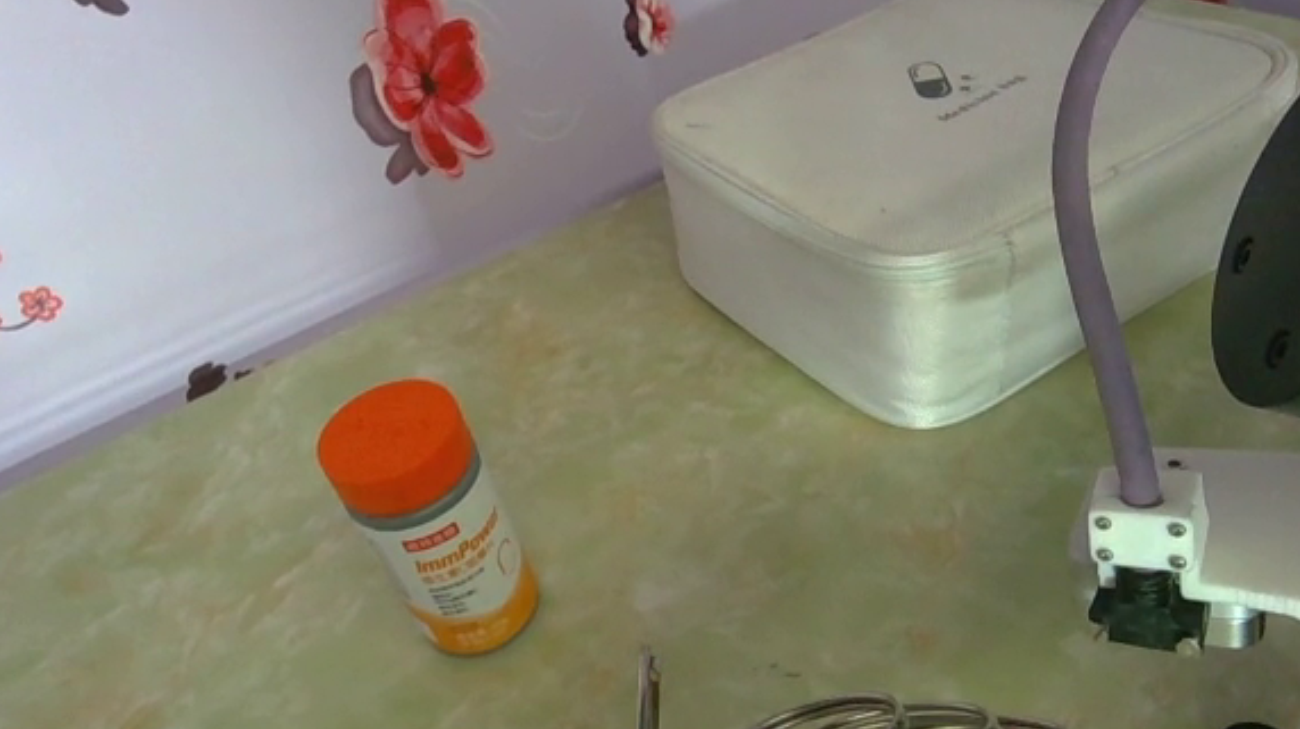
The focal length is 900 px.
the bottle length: 4.6 in
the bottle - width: 1.8 in
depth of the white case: 15.8 in
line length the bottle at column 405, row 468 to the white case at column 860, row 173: 9.7 in
